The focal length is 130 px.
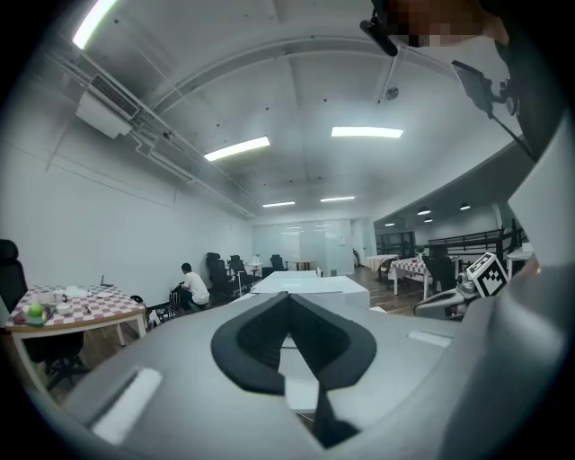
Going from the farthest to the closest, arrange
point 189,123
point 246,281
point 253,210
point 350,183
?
point 253,210
point 350,183
point 246,281
point 189,123

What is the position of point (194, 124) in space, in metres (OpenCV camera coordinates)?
(-1.985, -2.222, 2.150)

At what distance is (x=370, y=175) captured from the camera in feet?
15.343

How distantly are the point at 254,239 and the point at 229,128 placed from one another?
16.114ft

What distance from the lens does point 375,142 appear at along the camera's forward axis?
290.0 centimetres

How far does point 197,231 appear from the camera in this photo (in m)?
3.439

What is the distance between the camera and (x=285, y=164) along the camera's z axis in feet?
13.505

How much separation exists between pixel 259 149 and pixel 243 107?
1330 millimetres

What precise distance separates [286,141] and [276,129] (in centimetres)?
46.4

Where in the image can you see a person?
(193, 287)

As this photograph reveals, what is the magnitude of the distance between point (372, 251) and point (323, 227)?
2.413 metres

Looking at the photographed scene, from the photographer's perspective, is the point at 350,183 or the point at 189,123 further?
the point at 350,183

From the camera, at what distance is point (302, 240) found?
6051mm

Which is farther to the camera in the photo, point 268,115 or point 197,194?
point 197,194

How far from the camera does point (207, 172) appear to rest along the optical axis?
372.6cm

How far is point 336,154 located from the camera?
3631 mm

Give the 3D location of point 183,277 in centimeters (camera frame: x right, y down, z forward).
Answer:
(-256.0, 123.1, 277.9)

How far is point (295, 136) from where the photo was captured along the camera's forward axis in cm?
292.5
